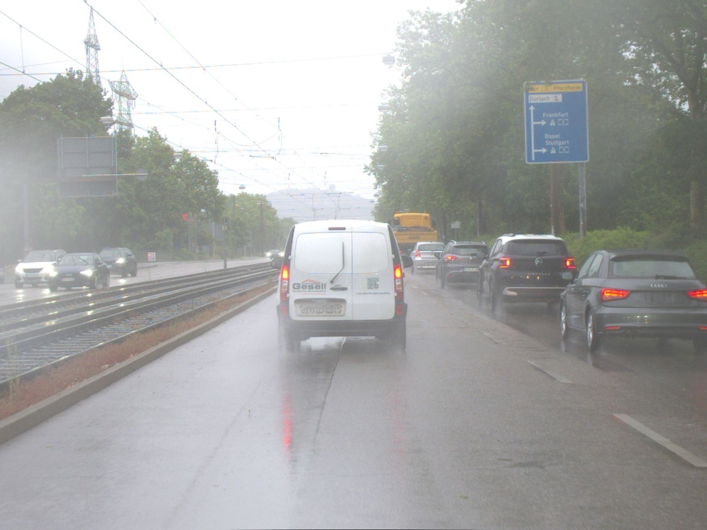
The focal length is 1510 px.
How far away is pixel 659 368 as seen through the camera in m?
18.2

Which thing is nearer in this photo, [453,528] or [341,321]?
[453,528]

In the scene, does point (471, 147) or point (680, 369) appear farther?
point (471, 147)

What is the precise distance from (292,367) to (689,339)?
5.30 metres

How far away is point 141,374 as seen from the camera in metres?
17.0

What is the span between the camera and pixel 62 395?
15440 millimetres

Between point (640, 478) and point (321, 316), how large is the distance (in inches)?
379

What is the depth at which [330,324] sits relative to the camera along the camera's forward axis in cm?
1942

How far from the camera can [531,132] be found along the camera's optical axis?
63201 mm

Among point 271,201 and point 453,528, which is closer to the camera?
point 453,528

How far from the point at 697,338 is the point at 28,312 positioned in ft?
68.2

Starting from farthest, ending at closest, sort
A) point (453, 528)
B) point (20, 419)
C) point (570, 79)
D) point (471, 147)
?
point (471, 147), point (570, 79), point (20, 419), point (453, 528)

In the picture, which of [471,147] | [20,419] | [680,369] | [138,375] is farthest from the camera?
[471,147]

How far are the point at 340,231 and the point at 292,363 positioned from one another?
1.85 m

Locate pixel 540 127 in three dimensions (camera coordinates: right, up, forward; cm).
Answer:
(779, 570, 6316)

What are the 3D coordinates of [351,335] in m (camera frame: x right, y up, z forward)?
(-0.03, -0.89, 19.30)

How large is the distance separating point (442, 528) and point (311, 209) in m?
11.4

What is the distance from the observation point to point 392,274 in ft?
63.7

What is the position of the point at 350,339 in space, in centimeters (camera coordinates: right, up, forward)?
(-4, -96, 1958)

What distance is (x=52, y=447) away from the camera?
11443 millimetres

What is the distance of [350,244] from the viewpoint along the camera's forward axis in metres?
19.4

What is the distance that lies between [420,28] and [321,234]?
2269 inches

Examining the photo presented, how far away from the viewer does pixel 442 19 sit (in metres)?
75.0
